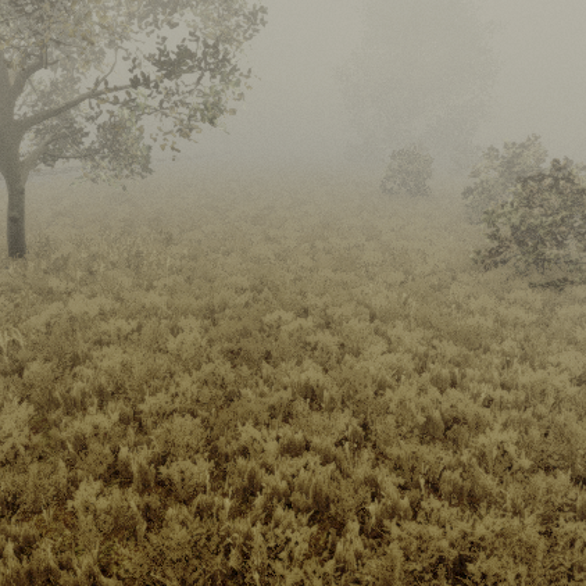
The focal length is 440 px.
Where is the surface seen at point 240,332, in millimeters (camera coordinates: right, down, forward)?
(-937, 672, 7917)

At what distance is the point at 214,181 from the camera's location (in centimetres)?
2907

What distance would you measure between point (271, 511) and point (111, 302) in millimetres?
5740

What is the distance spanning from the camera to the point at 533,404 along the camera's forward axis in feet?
22.6

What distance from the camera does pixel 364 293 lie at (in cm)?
1039

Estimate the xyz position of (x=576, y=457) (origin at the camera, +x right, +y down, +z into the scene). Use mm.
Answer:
(3188, 1825, 5427)

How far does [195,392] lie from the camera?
19.3ft

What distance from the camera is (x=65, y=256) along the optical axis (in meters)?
11.9

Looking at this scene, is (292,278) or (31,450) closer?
(31,450)

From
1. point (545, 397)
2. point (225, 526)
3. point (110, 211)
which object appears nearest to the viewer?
point (225, 526)

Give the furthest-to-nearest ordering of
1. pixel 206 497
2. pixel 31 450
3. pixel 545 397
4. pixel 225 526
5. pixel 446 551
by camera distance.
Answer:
pixel 545 397 → pixel 31 450 → pixel 206 497 → pixel 225 526 → pixel 446 551

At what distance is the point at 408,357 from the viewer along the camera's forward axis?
287 inches

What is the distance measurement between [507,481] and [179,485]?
139 inches

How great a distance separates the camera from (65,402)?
20.2 ft

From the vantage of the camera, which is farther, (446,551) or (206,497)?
(206,497)

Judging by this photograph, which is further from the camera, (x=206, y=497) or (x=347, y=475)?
(x=347, y=475)

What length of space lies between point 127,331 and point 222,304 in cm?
232

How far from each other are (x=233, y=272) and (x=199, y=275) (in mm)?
863

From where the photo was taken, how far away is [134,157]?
14.5m

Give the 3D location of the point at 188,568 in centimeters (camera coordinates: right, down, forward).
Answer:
(-88, 225, 384)

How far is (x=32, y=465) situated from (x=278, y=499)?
8.38 feet
